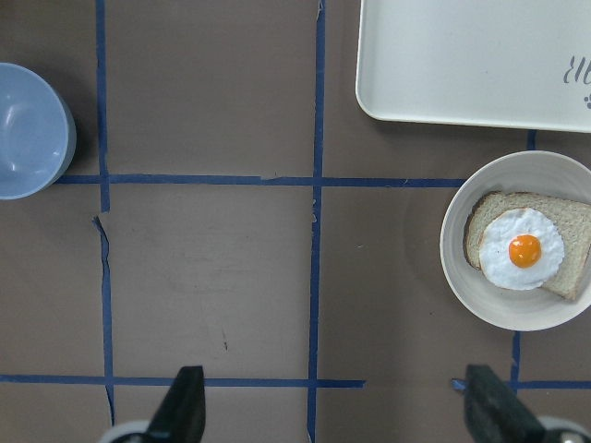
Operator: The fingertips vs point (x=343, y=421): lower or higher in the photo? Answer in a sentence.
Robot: The fingertips are higher in the photo.
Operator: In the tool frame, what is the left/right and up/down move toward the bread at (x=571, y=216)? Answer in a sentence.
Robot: Move 290 mm to the right and 31 mm up to align with the bread at (x=571, y=216).
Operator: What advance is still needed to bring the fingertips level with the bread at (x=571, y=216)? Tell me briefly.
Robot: 316 mm more.
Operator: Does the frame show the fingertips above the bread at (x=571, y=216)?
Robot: No.
